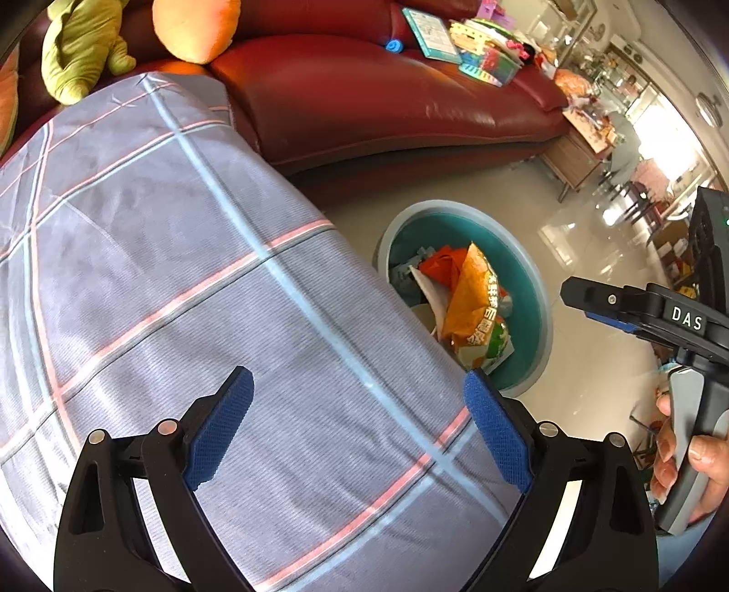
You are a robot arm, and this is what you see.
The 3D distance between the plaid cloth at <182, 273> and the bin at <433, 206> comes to 265 mm.
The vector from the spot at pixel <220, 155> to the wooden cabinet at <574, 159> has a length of 1872 mm.
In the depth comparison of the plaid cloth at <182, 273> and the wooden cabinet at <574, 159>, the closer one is the plaid cloth.
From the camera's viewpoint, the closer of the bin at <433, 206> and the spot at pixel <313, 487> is the spot at pixel <313, 487>.
